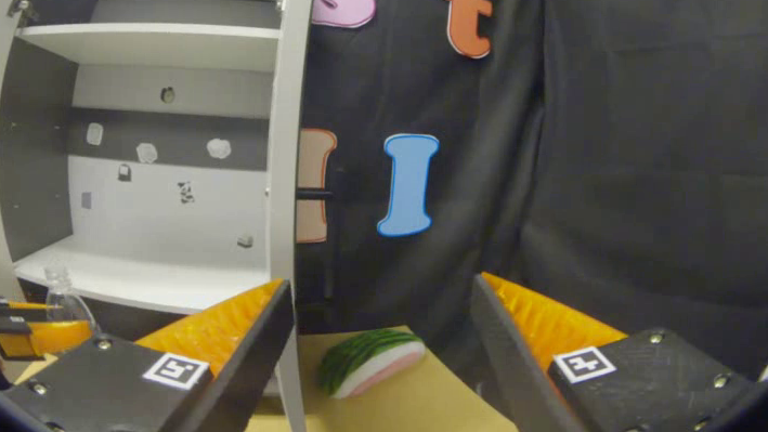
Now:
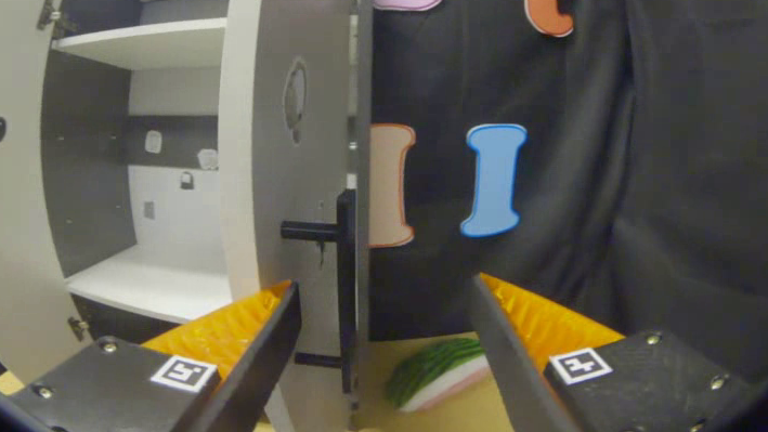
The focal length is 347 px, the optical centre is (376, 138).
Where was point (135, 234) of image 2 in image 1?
[72, 223]
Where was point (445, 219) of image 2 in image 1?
[362, 219]
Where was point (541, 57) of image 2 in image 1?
[456, 76]
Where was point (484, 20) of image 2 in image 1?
[408, 39]
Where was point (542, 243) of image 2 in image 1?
[452, 244]
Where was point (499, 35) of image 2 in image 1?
[420, 53]
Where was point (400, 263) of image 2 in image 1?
[319, 259]
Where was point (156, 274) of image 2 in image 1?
[95, 262]
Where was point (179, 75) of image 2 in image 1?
[119, 71]
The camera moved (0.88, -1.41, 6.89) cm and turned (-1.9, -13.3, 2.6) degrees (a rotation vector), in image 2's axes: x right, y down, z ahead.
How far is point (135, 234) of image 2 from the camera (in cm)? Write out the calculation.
Same point in image 1: (72, 223)
Lens distortion: too large to triangulate
Depth ~ 61.1 cm
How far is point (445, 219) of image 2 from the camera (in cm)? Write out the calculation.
Same point in image 1: (362, 219)
Lens distortion: too large to triangulate
Depth ~ 79.5 cm
